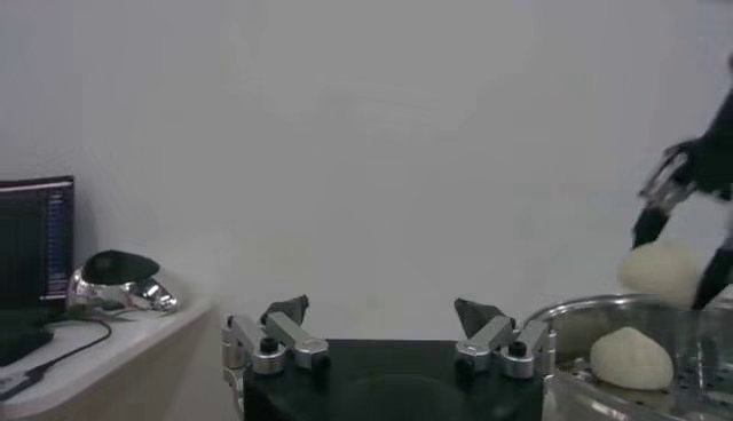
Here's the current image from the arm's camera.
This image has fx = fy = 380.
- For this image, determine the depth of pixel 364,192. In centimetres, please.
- 65.7 cm
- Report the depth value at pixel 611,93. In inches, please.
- 23.5 in
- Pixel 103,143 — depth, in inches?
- 27.5 in
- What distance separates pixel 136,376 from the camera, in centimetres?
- 73.4 cm
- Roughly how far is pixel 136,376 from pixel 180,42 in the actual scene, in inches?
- 25.2 in
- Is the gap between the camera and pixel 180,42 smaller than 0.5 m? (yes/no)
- no
